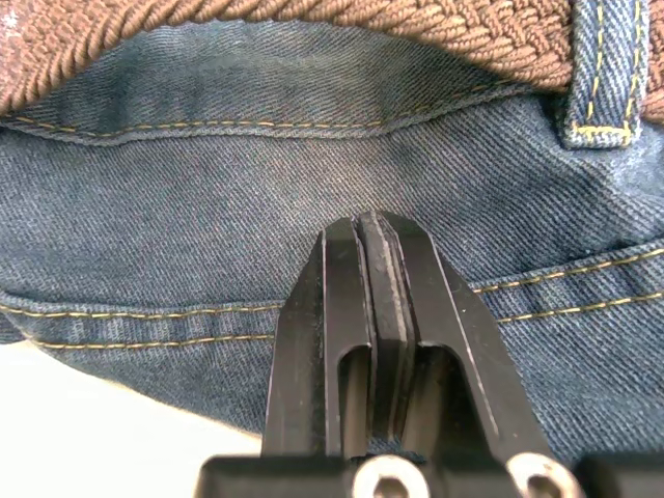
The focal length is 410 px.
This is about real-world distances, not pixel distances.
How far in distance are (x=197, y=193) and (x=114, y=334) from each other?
0.130ft

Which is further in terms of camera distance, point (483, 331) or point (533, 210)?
point (533, 210)

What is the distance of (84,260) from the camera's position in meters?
0.099

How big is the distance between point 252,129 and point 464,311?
0.074 meters

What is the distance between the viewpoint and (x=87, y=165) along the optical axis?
10.4cm

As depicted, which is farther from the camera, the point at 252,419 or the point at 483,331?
the point at 252,419

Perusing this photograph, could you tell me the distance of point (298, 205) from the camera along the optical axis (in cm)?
10.1

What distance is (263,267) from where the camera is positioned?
0.096 metres

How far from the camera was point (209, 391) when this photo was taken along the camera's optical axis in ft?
0.317

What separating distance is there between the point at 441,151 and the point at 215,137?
0.059 meters

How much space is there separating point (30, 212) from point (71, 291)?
23 millimetres

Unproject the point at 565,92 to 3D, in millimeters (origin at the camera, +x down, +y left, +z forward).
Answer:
(-31, -48, 82)

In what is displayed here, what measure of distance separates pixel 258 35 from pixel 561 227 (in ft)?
0.327

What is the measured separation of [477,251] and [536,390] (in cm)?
3.1

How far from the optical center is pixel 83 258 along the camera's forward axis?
100 mm

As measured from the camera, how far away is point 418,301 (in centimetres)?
6.4

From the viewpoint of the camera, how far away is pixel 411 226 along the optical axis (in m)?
0.081

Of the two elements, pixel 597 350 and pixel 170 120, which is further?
pixel 170 120

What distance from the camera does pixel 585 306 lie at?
8.1 cm

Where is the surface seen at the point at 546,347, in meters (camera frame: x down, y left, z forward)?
(0.021, -0.044, 0.082)

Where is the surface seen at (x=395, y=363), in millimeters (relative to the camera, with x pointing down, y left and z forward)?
(18, -10, 60)
